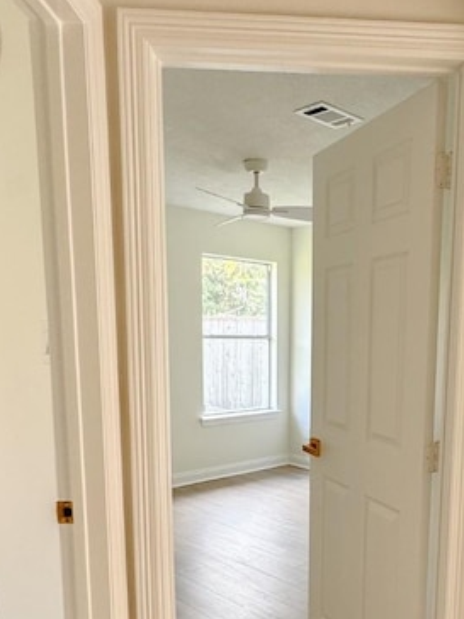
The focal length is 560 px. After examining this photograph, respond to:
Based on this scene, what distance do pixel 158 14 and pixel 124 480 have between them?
1.12 metres

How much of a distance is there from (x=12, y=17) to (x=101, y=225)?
0.77m

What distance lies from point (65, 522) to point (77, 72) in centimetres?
105

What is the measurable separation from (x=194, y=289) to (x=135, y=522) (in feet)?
13.7

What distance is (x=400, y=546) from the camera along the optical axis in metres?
1.60

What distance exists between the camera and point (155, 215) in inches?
61.5

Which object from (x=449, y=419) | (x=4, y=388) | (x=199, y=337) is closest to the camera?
(x=449, y=419)

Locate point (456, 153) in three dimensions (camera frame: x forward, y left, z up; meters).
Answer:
(1.48, -0.58, 0.39)

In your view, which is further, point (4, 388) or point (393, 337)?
point (4, 388)

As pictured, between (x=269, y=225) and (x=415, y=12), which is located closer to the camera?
(x=415, y=12)

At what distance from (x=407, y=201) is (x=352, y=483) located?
947 millimetres

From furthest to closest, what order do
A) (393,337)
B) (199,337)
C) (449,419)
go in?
(199,337) > (393,337) > (449,419)

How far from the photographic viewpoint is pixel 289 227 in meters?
6.30

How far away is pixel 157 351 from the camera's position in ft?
5.05

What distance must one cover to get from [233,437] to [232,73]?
385 cm

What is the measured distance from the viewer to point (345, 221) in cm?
204

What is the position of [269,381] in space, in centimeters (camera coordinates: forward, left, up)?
(619, -44, -83)

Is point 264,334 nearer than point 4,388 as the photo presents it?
No

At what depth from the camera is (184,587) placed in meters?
3.00

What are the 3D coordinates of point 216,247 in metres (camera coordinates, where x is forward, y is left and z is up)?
(5.80, 0.08, 0.52)

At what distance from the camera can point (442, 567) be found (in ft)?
4.54

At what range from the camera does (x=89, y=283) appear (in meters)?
1.48

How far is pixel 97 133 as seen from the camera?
1512 millimetres
